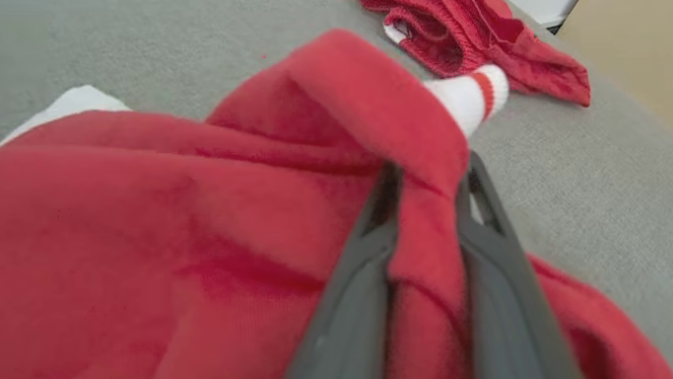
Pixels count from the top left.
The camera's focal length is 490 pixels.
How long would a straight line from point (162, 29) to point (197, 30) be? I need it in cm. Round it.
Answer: Around 2 centimeters.
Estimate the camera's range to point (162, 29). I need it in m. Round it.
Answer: Around 0.28 meters.
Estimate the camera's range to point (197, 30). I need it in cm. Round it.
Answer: Around 29 centimeters.
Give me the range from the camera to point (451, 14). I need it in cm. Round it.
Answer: Around 32 centimeters.
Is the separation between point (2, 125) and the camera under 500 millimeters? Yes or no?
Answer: Yes.
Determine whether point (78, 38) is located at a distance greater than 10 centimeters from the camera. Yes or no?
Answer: Yes.
